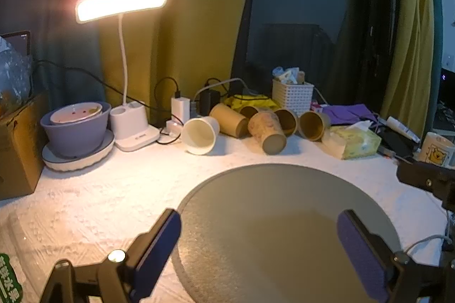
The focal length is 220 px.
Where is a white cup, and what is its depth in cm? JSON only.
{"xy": [200, 132], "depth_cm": 41.2}
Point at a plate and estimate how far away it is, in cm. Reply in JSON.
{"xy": [95, 157], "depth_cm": 32.2}
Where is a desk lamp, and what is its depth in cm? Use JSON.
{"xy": [133, 132], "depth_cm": 43.0}
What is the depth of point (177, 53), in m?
0.448
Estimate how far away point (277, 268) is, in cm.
21.2
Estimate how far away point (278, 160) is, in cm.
43.9
